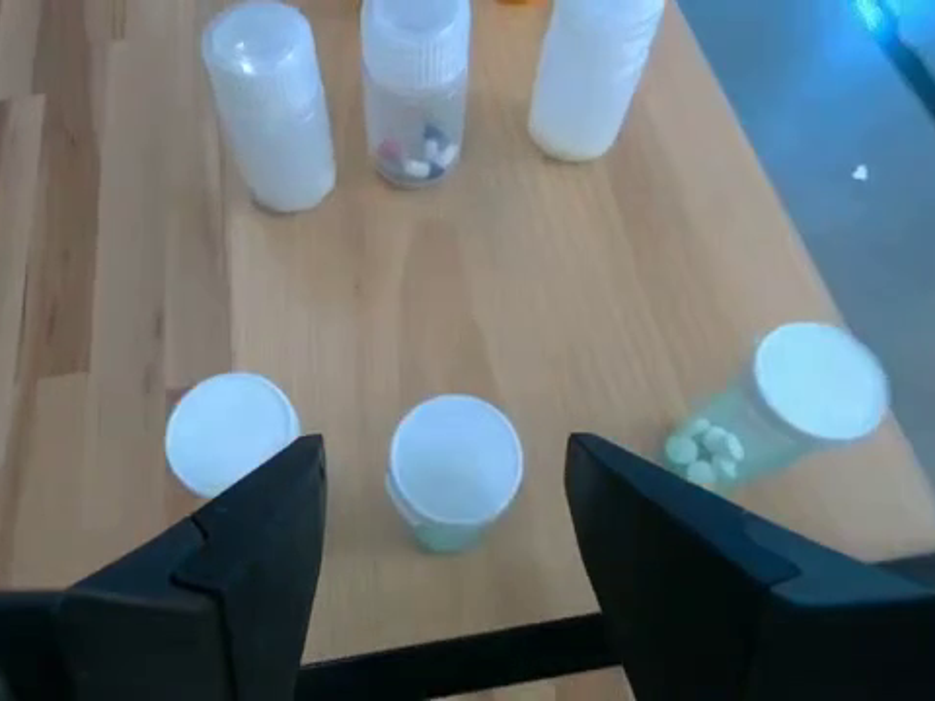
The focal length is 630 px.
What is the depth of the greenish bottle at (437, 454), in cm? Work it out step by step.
Actual span ≈ 2.7 cm
Opposite edges: (401, 418), (500, 517)
Span in the image = √((500 - 401)² + (517 - 418)²) = 140 px
Distance from the camera = focal length · actual span / span in the image = 630 · 2.7 / 140 = 12.2 cm
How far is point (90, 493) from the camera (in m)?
0.334
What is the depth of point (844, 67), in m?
1.648
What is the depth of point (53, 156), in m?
0.432
